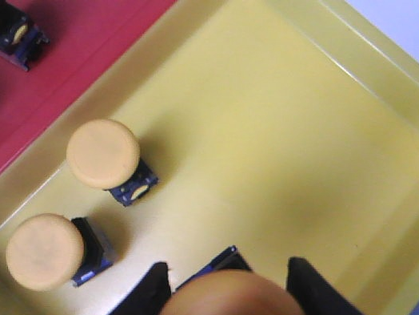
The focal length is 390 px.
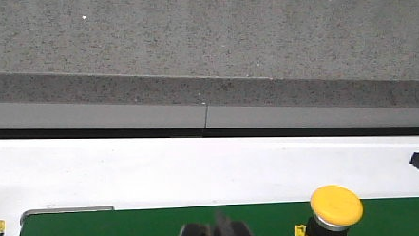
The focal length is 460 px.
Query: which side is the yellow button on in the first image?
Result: left
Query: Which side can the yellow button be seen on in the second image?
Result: right
